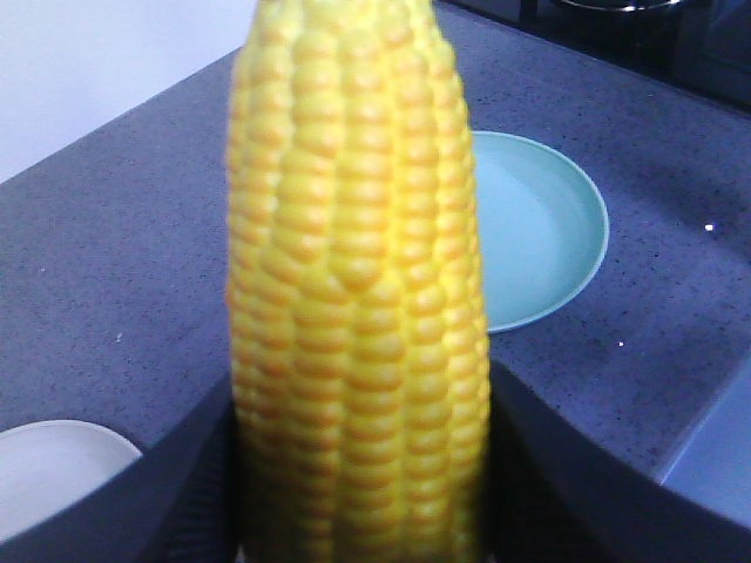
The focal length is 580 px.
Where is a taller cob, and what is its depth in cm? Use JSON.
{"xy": [358, 323], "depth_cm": 8.6}
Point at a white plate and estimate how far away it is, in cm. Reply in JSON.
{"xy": [541, 208], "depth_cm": 46.8}
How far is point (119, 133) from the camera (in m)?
0.635
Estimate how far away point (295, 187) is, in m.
0.086
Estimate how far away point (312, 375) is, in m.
0.088
